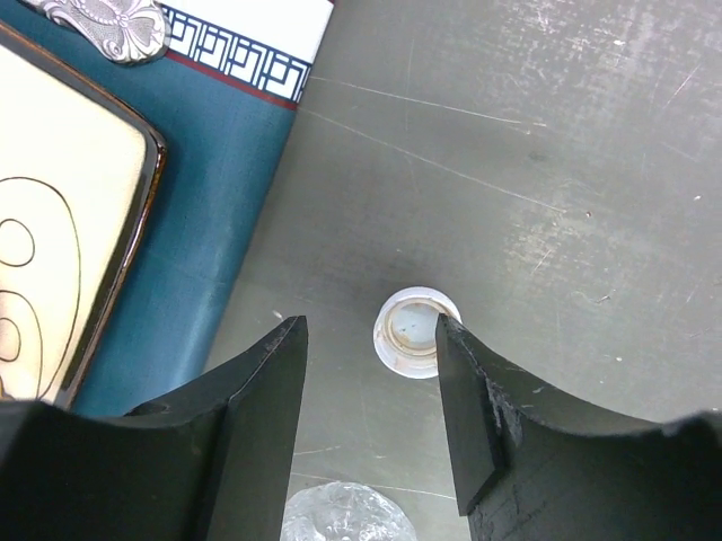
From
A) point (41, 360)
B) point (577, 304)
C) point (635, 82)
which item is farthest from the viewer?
point (41, 360)

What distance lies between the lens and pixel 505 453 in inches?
3.03

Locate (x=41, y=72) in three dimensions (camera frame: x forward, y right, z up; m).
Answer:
(0.129, -0.096, 0.059)

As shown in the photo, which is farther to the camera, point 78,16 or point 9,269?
point 9,269

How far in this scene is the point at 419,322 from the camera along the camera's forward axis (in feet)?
0.516

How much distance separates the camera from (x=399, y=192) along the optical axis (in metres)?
0.145

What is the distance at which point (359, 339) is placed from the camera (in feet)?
0.538

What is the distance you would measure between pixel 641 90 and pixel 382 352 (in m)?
0.115

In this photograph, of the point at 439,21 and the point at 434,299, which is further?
the point at 434,299

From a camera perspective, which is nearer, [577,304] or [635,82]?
[635,82]

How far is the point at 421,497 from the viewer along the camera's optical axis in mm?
183

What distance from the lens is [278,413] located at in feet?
0.338

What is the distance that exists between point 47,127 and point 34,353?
8.8cm

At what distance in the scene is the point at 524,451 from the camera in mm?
68

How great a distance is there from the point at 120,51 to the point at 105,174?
0.040 m

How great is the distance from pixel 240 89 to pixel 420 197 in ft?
0.214

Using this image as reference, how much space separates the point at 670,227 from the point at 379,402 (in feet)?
0.382

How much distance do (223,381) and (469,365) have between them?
54 millimetres

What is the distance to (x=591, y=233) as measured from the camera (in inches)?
5.53

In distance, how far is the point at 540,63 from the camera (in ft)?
0.419

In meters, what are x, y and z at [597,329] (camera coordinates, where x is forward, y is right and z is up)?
(0.150, 0.079, -0.020)

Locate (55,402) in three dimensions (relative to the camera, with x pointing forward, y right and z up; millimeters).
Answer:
(170, -122, -52)

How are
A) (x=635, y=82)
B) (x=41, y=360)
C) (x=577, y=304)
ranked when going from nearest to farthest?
(x=635, y=82) → (x=577, y=304) → (x=41, y=360)
